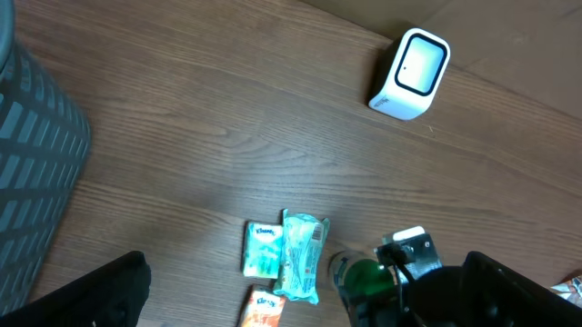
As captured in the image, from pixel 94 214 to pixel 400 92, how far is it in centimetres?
47.8

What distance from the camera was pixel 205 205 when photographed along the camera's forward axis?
0.431m

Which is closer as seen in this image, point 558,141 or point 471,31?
point 471,31

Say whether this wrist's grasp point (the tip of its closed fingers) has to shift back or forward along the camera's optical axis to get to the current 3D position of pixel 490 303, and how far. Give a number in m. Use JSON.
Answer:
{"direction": "back", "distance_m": 0.023}

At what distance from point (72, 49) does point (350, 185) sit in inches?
17.94

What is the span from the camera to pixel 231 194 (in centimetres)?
44.2

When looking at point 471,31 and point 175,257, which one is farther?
point 471,31

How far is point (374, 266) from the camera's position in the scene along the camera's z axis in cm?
35.4

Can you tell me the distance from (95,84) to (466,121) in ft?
2.083

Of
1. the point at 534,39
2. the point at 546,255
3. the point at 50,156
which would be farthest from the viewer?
the point at 546,255

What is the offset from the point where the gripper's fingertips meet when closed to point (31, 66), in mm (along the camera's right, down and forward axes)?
(-213, -114, 145)

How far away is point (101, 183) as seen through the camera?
399 millimetres

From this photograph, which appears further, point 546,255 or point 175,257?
point 546,255

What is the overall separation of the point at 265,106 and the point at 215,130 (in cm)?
8.8

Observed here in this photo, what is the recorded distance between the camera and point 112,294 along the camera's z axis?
0.253 feet

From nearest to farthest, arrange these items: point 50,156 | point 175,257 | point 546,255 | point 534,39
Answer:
point 50,156
point 175,257
point 534,39
point 546,255

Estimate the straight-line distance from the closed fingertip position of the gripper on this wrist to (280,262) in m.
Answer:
0.342

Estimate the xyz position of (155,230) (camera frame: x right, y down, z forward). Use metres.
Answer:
(-0.191, 0.092, 0.410)

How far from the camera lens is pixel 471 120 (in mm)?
574

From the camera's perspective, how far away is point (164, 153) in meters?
0.423

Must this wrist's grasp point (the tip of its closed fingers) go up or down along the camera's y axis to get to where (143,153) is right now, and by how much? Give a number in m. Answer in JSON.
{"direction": "up", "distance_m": 0.050}

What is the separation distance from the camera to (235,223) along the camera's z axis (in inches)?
17.28

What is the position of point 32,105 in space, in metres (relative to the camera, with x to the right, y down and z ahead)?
(-0.205, -0.046, 0.231)

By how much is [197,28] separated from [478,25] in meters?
0.444

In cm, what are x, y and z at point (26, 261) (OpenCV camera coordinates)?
(-28.7, 10.5, 31.6)

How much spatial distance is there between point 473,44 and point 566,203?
411mm

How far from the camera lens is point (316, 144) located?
0.485 m
